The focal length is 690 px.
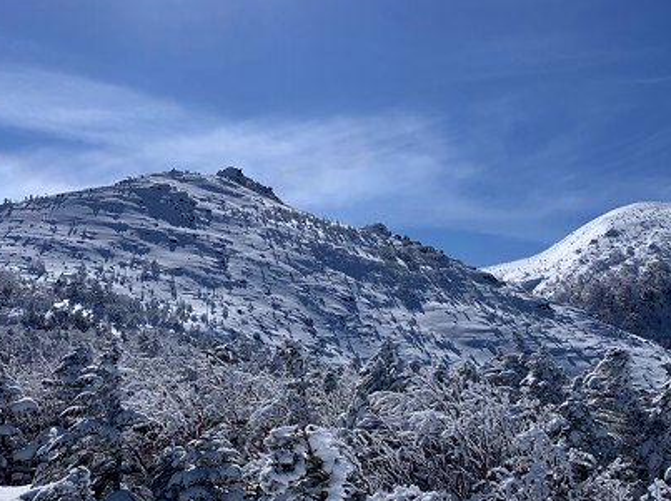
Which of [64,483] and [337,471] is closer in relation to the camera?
[337,471]

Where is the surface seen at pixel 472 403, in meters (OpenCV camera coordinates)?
(3.55, 4.03, 18.22)

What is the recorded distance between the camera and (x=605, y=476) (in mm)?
16009

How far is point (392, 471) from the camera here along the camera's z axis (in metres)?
18.9

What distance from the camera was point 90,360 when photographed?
29298mm

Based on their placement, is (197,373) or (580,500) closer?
(580,500)

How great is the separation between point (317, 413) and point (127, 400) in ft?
22.9

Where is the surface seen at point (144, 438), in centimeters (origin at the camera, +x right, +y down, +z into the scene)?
(-585, 577, 2072)

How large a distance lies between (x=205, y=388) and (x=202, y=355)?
40.7 ft

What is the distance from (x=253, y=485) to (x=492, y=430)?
20.2 ft

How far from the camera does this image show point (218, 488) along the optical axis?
16970 millimetres

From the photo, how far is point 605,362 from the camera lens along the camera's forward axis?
104ft

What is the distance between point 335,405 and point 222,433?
36.3 feet

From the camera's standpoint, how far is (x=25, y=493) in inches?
745

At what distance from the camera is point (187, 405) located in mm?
23989

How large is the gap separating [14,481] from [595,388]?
25.4m

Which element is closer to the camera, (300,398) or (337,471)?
(337,471)

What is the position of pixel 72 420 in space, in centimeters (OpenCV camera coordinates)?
(-811, 525, 2080)

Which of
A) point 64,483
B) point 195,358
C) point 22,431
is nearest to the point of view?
point 64,483

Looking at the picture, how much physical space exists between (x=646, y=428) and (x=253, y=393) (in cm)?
1507

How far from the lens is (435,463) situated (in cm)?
1798

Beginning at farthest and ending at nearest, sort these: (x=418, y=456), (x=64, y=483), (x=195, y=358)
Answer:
(x=195, y=358)
(x=418, y=456)
(x=64, y=483)

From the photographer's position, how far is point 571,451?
15.9 meters
